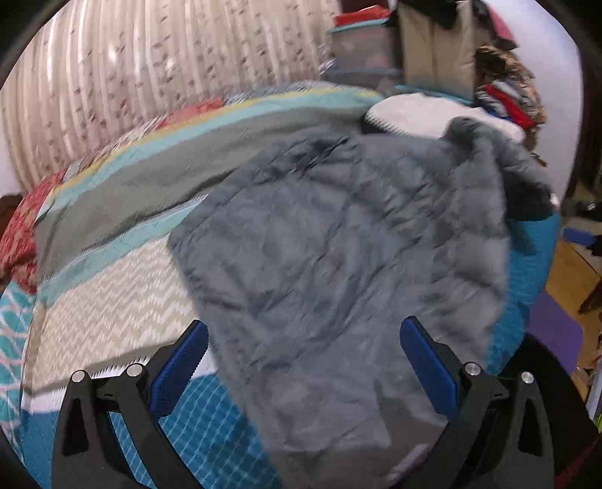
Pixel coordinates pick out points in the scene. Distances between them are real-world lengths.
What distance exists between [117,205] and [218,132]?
1.162 ft

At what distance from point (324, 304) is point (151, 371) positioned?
0.605ft

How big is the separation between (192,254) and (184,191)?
0.32m

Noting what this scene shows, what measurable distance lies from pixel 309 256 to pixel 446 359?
21.4 cm

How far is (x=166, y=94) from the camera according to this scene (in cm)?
88.4

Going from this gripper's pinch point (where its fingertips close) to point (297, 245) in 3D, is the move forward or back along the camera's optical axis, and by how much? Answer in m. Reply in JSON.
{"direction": "forward", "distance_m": 0.154}

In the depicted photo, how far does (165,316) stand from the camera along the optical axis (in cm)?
28.3

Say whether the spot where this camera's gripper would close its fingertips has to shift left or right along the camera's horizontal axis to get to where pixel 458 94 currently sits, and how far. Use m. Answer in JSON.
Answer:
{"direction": "right", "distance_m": 0.617}

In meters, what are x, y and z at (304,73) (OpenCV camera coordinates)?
(0.022, -1.199, 1.184)

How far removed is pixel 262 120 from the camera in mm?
592

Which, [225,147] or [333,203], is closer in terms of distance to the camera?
[333,203]

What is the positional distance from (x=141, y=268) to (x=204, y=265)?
20.2 centimetres

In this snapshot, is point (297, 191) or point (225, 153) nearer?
point (297, 191)

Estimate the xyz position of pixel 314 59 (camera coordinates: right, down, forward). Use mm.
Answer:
(91, -1290, 1130)

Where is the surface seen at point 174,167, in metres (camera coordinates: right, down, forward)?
(-0.343, -0.240, 0.533)

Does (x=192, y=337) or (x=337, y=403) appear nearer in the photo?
(x=192, y=337)

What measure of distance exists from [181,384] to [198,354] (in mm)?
21

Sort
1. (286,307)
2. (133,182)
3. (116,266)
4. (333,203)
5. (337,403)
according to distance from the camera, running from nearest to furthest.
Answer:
(337,403) → (286,307) → (333,203) → (116,266) → (133,182)

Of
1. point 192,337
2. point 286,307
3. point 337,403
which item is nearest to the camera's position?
point 192,337

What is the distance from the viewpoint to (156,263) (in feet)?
1.24

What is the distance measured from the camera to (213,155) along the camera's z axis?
559 mm

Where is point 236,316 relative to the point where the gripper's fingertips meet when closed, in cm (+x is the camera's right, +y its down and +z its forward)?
(-6.6, 2.9, 9.9)

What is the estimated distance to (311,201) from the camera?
320mm

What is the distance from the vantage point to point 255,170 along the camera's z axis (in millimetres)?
365

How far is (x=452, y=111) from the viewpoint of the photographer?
46.1 centimetres

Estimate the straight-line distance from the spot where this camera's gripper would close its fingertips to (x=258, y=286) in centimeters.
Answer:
13.4

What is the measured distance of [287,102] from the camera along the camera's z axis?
0.63m
